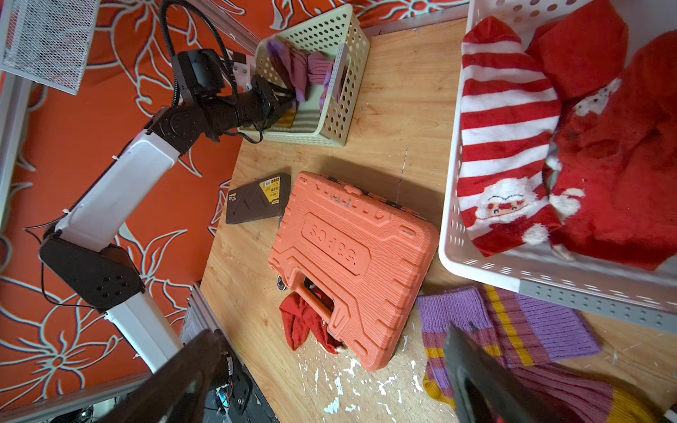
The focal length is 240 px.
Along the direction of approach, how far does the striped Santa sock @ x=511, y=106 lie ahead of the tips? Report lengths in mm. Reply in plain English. Along the gripper's pointing direction, the striped Santa sock @ x=511, y=106 lies ahead of the fingertips by 178 mm.
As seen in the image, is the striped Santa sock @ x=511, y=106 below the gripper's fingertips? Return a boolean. False.
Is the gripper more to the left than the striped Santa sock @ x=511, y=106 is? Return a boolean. True
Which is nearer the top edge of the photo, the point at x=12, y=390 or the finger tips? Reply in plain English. The finger tips are closer to the top edge than the point at x=12, y=390.
